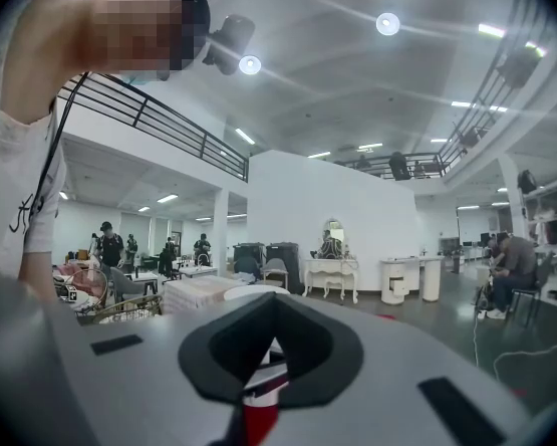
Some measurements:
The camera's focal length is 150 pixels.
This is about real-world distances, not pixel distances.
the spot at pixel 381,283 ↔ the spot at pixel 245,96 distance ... 5.44 m
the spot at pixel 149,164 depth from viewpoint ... 2.05 m
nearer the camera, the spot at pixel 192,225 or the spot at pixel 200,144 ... The spot at pixel 200,144
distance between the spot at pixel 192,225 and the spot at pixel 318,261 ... 4.72 m
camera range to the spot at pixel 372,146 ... 4.98 m
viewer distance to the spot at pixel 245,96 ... 3.35 m
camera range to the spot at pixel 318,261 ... 2.68 m
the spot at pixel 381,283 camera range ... 2.38 m
